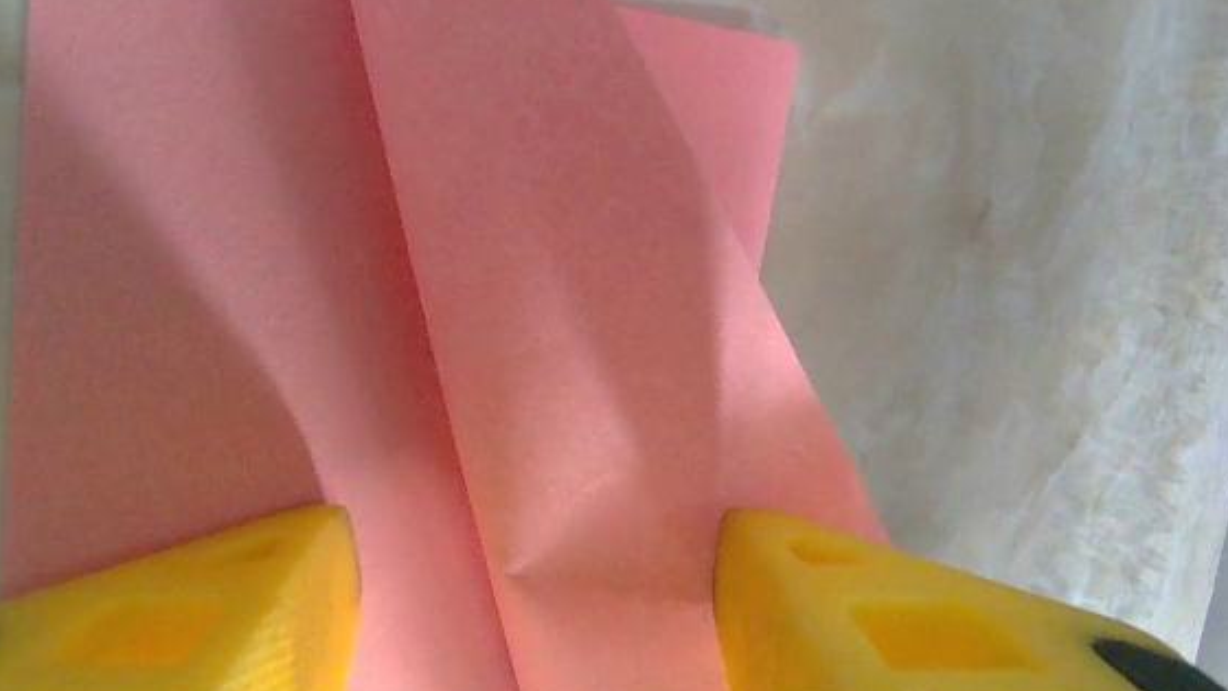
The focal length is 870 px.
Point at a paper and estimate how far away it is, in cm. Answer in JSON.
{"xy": [229, 354], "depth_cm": 8.2}
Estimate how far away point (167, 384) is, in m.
0.079
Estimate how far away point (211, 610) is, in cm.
7.1
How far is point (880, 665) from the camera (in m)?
0.061
